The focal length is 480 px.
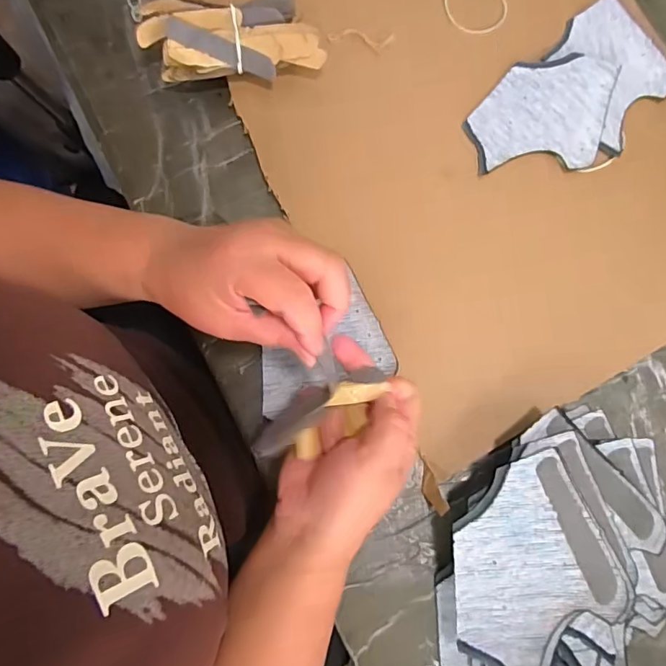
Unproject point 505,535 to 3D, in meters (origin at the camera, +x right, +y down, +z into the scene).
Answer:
(0.114, 0.133, 0.314)

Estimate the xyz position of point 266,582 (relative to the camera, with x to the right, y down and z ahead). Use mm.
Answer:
(-39, 147, 290)

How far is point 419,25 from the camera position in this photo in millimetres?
427

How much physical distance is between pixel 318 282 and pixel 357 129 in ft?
0.69

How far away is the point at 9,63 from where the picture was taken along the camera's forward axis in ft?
2.30

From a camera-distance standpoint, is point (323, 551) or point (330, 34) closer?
point (323, 551)

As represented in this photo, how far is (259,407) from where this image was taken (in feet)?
1.24

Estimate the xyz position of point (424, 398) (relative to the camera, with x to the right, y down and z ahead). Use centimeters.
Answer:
(7.2, 5.1, 37.6)

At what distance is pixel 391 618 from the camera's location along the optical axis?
1.132 ft

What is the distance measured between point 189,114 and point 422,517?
15.14 inches

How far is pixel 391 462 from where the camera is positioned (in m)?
0.28

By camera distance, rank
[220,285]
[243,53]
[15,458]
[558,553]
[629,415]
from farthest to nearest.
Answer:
[243,53], [629,415], [558,553], [220,285], [15,458]

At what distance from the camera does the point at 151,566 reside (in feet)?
0.77

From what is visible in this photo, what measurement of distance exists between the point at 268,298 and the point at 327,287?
1.35 inches

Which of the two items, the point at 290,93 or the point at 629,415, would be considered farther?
the point at 290,93

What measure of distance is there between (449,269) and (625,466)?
0.19 metres

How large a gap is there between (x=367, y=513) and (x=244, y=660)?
0.11 metres

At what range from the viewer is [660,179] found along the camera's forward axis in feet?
1.24

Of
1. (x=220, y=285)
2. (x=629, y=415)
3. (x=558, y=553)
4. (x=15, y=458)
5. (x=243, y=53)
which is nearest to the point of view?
(x=15, y=458)

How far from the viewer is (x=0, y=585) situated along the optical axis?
0.637 ft

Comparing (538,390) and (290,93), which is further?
(290,93)

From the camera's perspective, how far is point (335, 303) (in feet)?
0.91

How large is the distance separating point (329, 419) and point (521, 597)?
0.554ft
